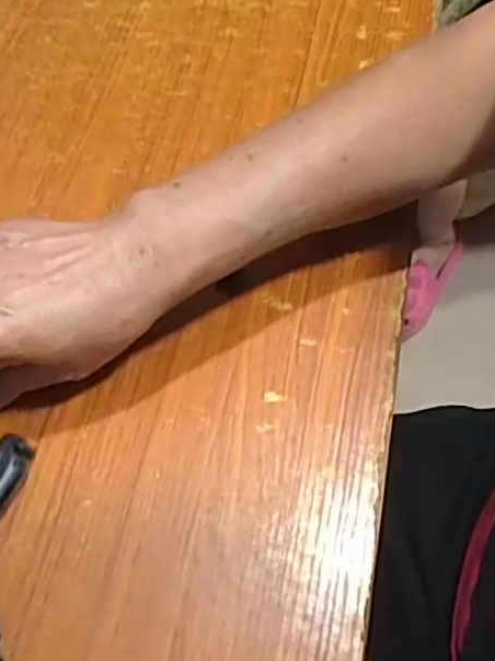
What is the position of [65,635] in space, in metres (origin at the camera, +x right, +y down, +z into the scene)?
(-0.083, 0.140, 0.340)

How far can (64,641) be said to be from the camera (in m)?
0.34

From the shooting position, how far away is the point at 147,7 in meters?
0.54

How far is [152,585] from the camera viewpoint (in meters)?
0.35

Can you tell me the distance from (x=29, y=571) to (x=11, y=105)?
0.32m

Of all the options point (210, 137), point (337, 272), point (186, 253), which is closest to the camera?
point (186, 253)

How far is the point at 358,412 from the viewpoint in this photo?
0.38m

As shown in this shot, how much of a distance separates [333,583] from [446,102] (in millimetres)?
234

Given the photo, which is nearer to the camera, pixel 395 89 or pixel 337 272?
pixel 395 89

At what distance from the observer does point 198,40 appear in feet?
1.70

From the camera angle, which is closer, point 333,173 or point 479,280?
point 333,173

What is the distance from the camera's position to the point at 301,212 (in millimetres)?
346

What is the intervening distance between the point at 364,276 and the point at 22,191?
22.7cm

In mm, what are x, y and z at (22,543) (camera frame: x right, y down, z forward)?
(-110, 104, 362)

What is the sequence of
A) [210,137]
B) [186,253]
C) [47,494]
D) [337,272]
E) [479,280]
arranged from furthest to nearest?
[479,280]
[210,137]
[337,272]
[47,494]
[186,253]

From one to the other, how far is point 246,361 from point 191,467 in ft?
0.21

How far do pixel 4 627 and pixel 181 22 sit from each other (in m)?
0.41

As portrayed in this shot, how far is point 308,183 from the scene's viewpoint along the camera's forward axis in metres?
0.34

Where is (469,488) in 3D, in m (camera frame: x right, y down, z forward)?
(0.148, 0.104, 0.476)

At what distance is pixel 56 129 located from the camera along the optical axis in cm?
48.9

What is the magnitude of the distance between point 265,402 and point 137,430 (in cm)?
7.0

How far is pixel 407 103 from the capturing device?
33.9 centimetres
